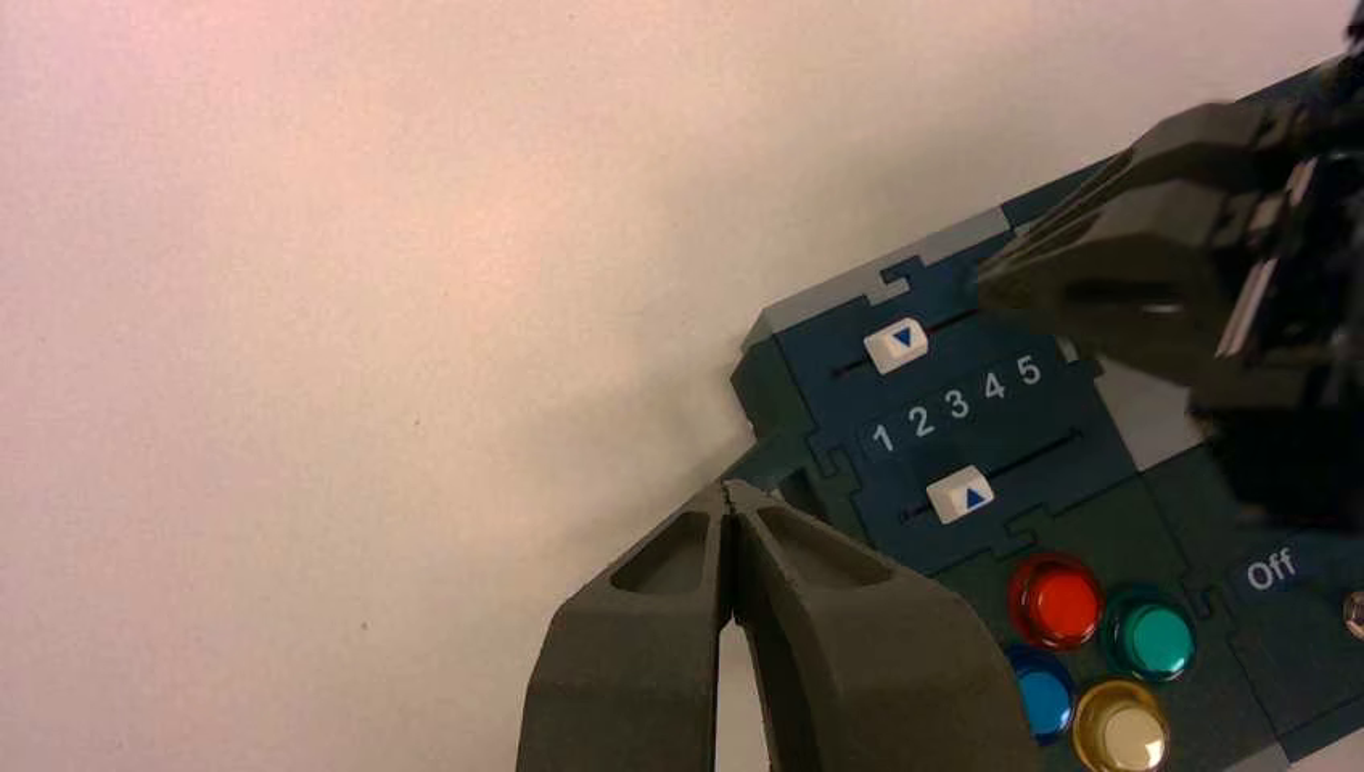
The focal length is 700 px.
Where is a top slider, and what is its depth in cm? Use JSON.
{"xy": [898, 341], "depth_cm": 23.4}
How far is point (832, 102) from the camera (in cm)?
35.4
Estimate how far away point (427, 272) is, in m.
0.334
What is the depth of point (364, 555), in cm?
31.7
